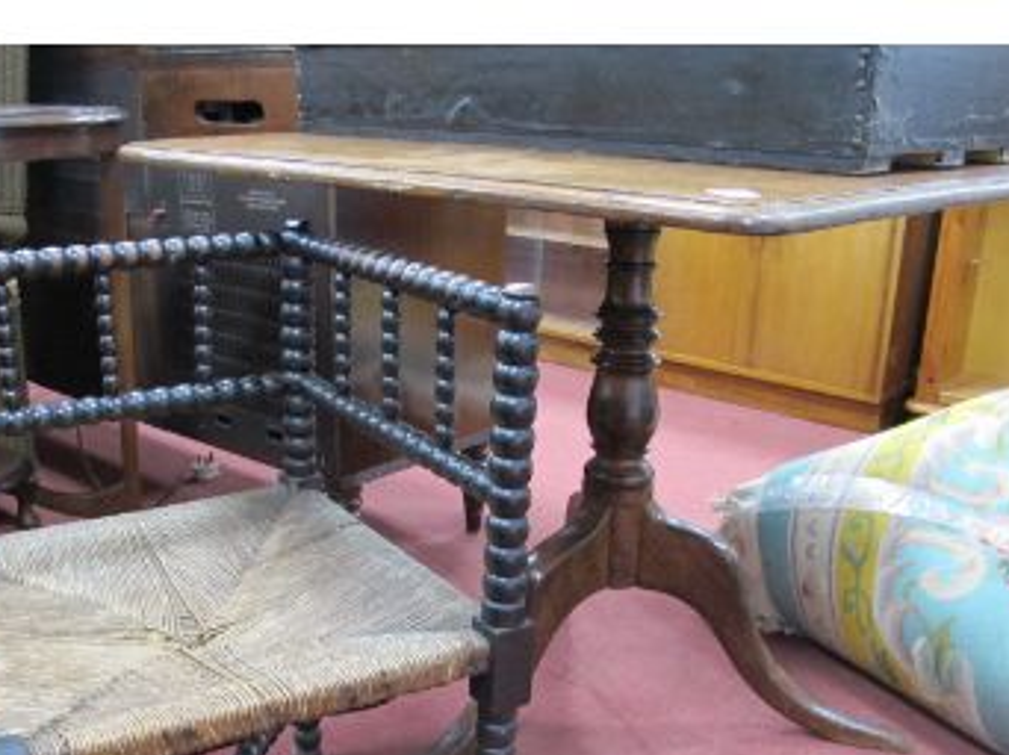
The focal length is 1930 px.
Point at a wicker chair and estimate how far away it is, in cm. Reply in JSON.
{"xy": [202, 603], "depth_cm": 184.1}
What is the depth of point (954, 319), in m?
3.529
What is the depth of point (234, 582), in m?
1.884
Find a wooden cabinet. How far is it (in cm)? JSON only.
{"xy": [756, 311], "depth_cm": 380.3}
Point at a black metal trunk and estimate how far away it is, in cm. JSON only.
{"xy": [712, 98], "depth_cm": 188.0}
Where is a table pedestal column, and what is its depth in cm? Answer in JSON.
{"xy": [635, 535], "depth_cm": 224.7}
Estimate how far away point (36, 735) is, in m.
1.570
